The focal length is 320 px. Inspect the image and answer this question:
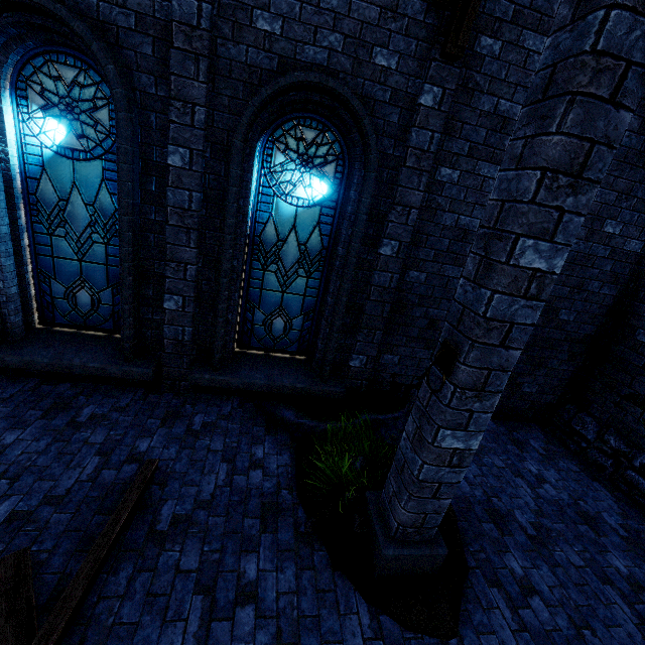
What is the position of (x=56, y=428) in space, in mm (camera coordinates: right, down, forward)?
(-3451, 1382, 4191)

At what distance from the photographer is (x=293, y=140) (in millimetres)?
4516

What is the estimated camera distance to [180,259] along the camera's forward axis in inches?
177

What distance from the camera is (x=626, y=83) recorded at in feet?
5.98

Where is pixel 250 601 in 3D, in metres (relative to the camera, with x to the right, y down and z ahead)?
(-0.65, 2.50, 2.90)

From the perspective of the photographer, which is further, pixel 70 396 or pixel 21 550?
pixel 70 396

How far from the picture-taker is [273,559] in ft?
10.7

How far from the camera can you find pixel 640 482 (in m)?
5.05

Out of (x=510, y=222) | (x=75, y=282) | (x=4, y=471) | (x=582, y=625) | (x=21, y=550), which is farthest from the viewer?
(x=75, y=282)

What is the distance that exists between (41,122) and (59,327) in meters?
2.86

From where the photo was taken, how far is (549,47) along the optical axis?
2023mm

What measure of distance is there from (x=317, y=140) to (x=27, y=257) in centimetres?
447

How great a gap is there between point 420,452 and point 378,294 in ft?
8.95

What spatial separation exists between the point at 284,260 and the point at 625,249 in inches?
224

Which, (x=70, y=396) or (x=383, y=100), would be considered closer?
(x=383, y=100)

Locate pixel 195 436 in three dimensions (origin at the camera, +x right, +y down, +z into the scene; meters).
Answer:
(-1.79, 1.61, 4.54)

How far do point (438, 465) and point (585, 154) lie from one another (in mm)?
2489

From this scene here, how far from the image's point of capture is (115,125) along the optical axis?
12.6 ft

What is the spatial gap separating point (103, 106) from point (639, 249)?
330 inches

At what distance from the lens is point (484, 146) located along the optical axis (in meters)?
4.50

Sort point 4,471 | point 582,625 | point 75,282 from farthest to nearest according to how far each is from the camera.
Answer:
point 75,282 → point 4,471 → point 582,625

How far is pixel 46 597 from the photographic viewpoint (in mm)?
2645
